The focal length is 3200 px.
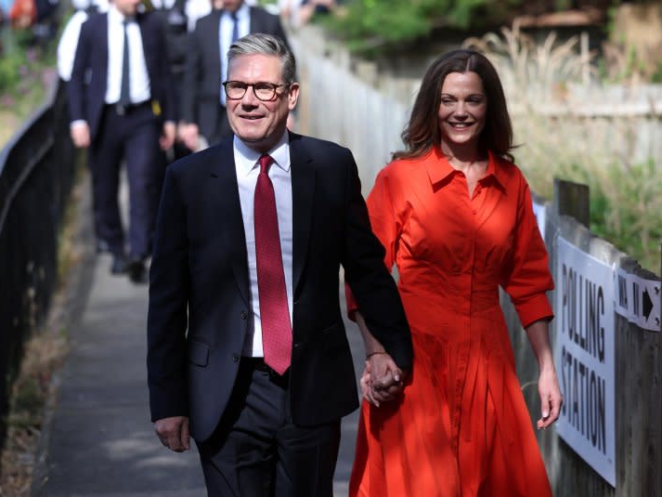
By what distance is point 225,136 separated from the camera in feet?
79.0

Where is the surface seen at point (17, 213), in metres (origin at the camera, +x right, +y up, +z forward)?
(-1.84, 0.21, 18.83)

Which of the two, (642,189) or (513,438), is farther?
(642,189)

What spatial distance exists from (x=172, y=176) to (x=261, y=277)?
0.39m

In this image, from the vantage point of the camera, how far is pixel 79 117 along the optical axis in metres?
22.9

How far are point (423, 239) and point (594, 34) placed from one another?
29.8 metres

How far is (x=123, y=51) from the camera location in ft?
74.4

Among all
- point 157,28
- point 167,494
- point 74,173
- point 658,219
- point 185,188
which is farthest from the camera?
point 74,173

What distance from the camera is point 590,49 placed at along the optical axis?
131 ft

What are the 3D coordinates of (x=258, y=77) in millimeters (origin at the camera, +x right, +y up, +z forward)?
(-203, 479, 8976)

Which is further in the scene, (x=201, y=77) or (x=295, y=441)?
(x=201, y=77)

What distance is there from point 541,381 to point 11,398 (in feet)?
21.3

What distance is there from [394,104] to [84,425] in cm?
669

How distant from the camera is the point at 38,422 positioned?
53.7 feet

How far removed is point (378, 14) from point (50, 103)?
1237 centimetres

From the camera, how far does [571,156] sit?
19.9 metres

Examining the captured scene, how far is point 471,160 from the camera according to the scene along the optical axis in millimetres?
10688

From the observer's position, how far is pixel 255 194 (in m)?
9.10

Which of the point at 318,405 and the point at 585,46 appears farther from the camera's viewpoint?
the point at 585,46

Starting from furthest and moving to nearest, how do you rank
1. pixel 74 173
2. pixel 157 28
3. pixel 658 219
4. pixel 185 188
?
pixel 74 173 → pixel 157 28 → pixel 658 219 → pixel 185 188

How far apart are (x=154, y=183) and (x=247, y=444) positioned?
45.6 feet

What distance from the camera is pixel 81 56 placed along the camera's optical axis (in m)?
22.8

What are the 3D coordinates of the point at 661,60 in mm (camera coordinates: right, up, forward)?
(3341, 1896, 32376)
